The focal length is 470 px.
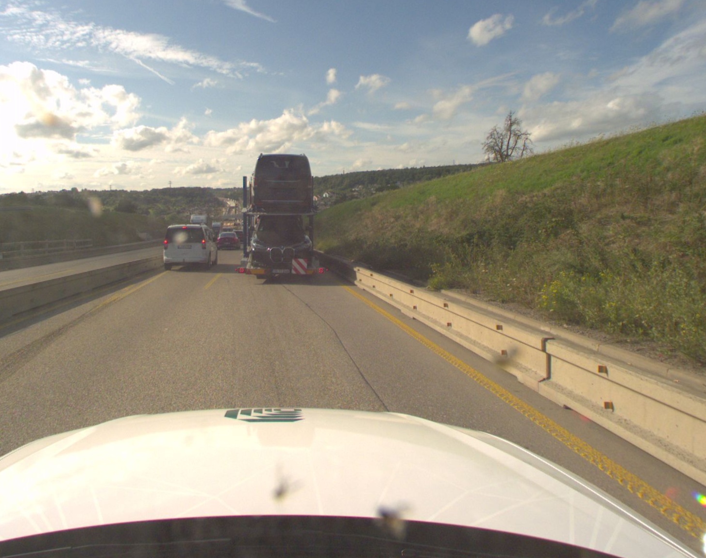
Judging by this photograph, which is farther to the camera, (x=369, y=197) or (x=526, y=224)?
(x=369, y=197)

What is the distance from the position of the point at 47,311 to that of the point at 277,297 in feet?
15.5

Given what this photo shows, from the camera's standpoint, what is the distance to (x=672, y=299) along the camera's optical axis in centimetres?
600

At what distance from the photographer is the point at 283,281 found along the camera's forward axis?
1383 cm

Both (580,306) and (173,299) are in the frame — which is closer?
(580,306)

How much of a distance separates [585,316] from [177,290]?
28.7 feet

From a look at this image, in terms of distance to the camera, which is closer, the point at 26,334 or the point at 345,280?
the point at 26,334

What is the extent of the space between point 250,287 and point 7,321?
6.23m

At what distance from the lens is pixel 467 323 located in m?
6.60

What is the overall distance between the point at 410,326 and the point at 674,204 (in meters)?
11.5

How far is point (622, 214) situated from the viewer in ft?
55.0

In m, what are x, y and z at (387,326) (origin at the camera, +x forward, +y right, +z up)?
(7.57, 0.43, -0.70)

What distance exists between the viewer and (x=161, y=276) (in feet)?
50.2

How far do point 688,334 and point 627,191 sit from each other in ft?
46.0

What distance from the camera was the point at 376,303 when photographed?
1010 centimetres

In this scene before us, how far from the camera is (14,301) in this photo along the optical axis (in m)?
7.67

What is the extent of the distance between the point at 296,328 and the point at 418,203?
30.8 m

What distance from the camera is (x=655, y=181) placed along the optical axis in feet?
54.5

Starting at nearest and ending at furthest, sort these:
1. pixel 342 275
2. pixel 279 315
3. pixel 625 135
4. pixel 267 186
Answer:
pixel 279 315, pixel 267 186, pixel 342 275, pixel 625 135

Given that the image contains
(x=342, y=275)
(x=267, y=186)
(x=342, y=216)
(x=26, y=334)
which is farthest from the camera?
(x=342, y=216)

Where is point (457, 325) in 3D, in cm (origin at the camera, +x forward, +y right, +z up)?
(689, 131, -59)

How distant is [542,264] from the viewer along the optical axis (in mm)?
9286

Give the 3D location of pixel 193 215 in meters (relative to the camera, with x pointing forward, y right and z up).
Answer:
(71.25, -25.71, 9.81)
